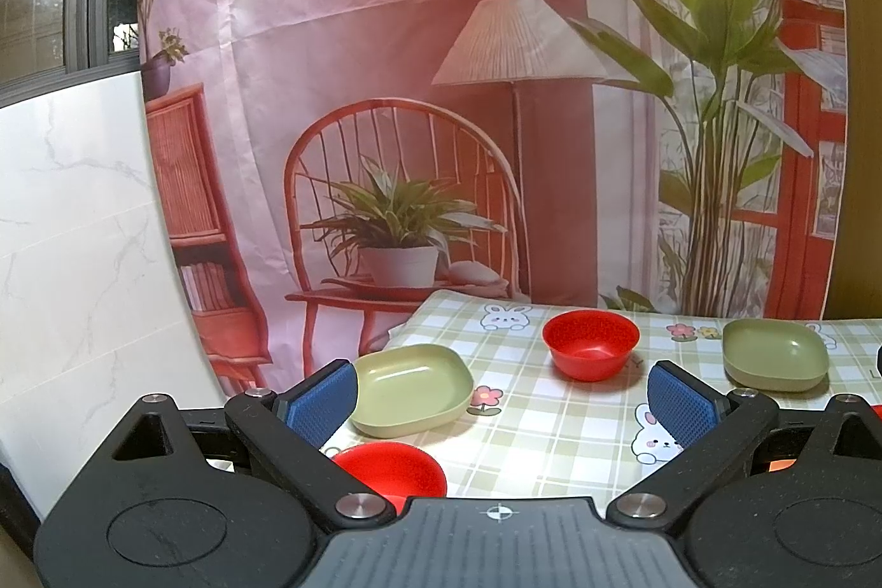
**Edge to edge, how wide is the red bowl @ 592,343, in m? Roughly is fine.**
About 0.11 m.

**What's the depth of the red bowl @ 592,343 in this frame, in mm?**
The camera is 613 mm from the red bowl @ 592,343.

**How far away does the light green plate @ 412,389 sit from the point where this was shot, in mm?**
Close to 552 mm.

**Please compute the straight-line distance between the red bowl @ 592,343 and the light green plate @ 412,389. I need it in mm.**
Close to 239 mm.

